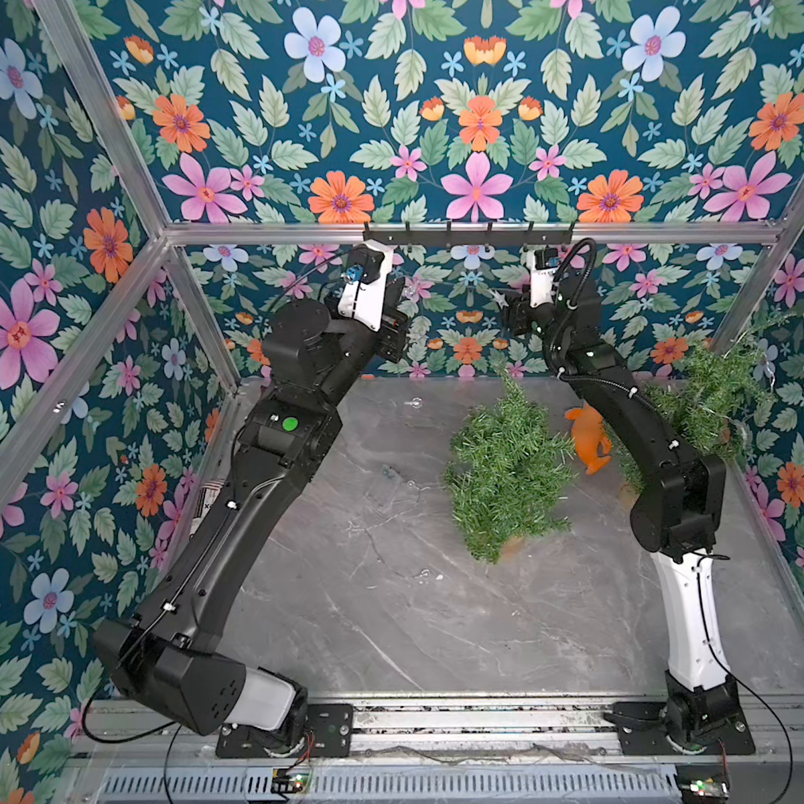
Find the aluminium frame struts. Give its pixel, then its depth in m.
(175, 238), 0.946 m
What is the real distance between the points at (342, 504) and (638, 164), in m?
0.848
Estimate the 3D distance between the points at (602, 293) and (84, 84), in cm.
98.6
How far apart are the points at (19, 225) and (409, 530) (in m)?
0.759
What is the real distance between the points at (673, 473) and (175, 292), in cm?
100.0
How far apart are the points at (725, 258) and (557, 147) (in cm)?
44.2
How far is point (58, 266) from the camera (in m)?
0.720
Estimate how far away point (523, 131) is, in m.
0.821
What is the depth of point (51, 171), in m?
0.709
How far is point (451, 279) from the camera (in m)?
1.053
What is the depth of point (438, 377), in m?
1.257
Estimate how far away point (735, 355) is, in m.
0.701
